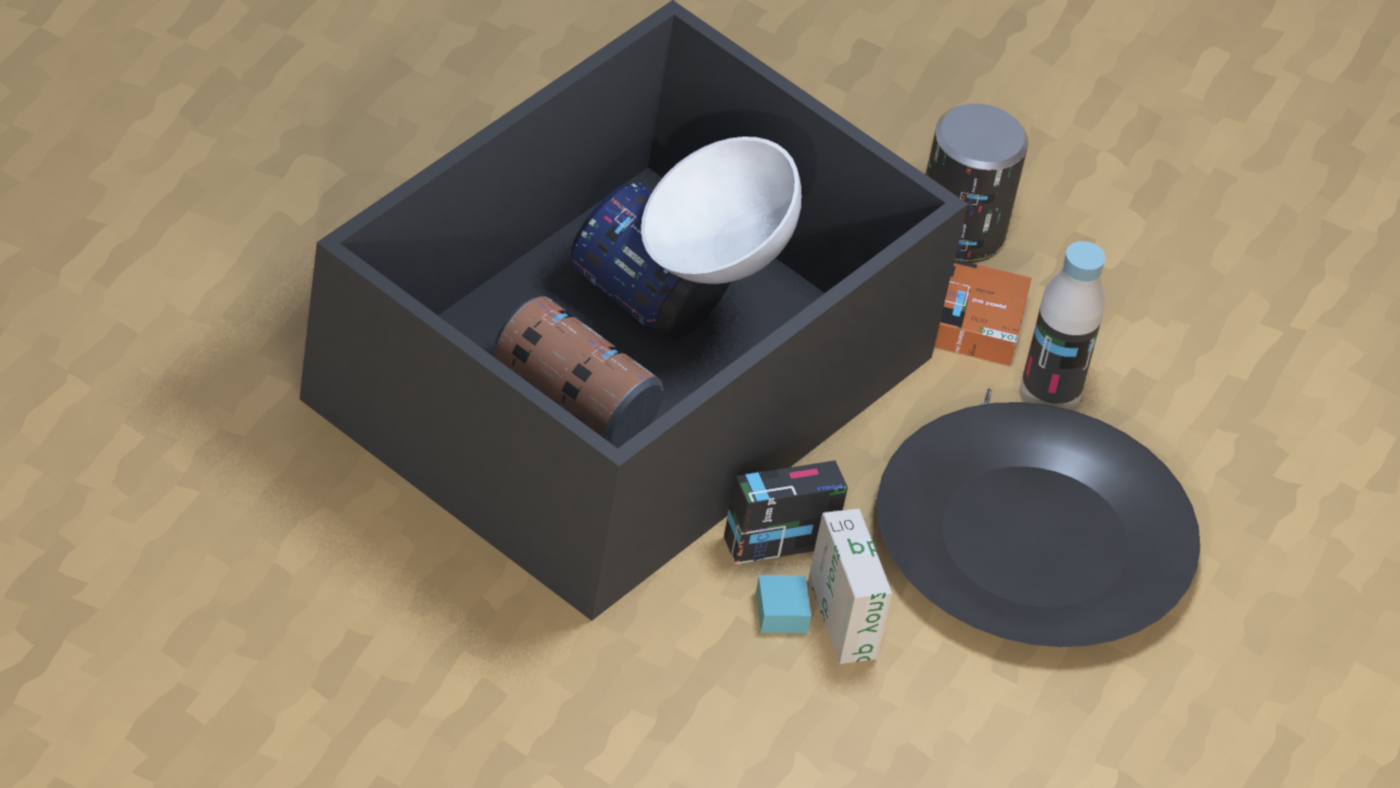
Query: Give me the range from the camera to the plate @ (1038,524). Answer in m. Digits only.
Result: 4.03
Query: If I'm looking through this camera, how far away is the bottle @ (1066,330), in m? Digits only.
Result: 4.05
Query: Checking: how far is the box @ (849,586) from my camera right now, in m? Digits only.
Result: 3.87
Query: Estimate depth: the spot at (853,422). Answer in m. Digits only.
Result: 4.08
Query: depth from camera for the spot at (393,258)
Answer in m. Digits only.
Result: 3.99
